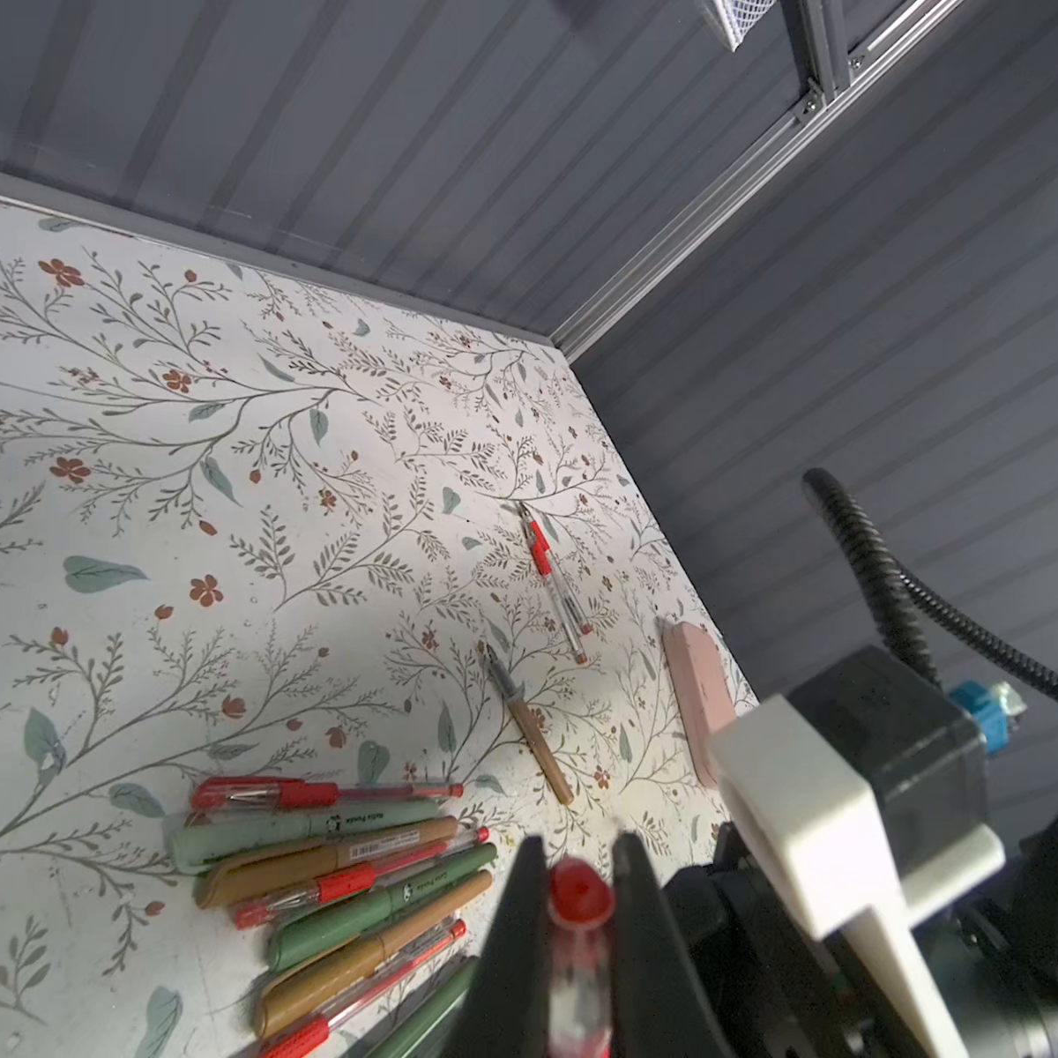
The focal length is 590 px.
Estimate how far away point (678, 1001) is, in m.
0.06
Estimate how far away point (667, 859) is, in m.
0.49
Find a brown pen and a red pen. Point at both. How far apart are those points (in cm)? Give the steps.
Brown pen: pixel (249, 875), depth ≈ 25.4 cm
Red pen: pixel (226, 791), depth ≈ 26.8 cm
Gap in the image plane ≈ 3.4 cm
Depth gap = 26.8 - 25.4 = 1.4 cm
Distance = sqrt(gap in the image plane^2 + depth gap^2) = sqrt(3.4^2 + 1.4^2) = 3.7 cm
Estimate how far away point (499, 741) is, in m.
0.41
